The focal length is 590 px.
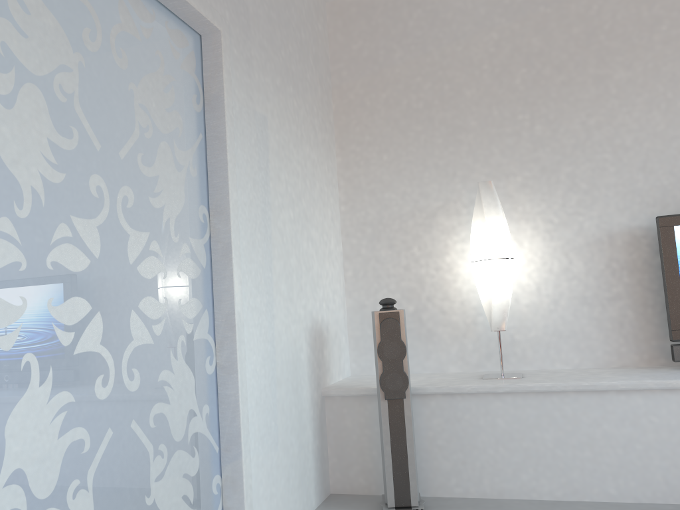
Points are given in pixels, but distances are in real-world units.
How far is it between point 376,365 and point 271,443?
0.76 m

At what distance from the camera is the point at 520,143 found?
405 cm

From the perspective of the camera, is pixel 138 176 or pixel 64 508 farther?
pixel 138 176

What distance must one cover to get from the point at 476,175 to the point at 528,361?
132 centimetres

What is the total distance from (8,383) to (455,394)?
8.23ft

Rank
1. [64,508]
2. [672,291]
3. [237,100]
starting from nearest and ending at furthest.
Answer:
1. [64,508]
2. [237,100]
3. [672,291]

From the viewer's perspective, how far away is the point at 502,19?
414 centimetres

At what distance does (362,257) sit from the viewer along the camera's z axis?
433 centimetres

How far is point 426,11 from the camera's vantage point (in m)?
4.31

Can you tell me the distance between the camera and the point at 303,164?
3.73m

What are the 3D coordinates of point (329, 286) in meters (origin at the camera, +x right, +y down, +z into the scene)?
(-0.07, 0.21, 4.01)

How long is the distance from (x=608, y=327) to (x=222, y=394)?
8.37ft

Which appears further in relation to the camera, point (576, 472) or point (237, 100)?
point (576, 472)

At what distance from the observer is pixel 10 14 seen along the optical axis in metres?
1.71

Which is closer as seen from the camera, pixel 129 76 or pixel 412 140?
pixel 129 76

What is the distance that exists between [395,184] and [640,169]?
161cm

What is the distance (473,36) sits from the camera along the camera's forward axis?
13.8 ft

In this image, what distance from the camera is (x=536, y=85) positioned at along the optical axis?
4.04 meters

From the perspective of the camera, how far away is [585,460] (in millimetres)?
3246

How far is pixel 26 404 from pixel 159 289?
72 cm

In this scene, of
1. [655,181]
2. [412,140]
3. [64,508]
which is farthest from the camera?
[412,140]

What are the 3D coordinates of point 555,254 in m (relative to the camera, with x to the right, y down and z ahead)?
(1.44, -0.01, 3.93)

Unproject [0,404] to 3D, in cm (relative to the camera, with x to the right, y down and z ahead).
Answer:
(-90, 40, 156)
